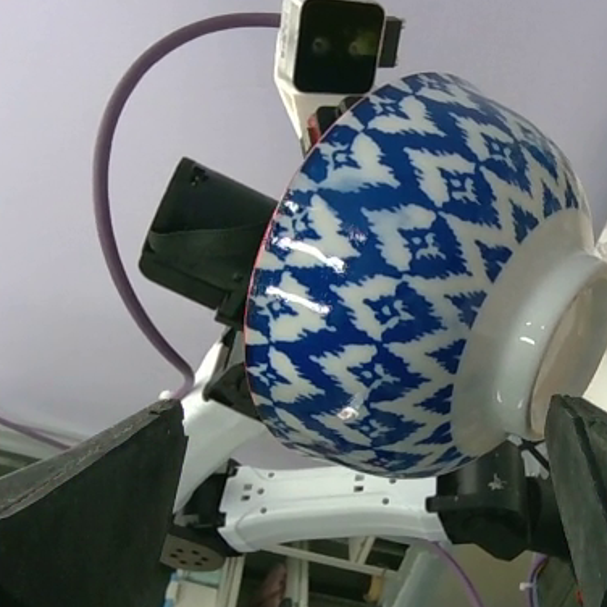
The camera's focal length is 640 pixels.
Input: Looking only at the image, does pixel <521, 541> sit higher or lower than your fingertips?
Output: lower
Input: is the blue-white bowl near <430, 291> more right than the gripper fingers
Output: yep
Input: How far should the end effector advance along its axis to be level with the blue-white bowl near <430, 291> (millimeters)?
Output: 11 mm
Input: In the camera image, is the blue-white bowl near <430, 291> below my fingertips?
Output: nope
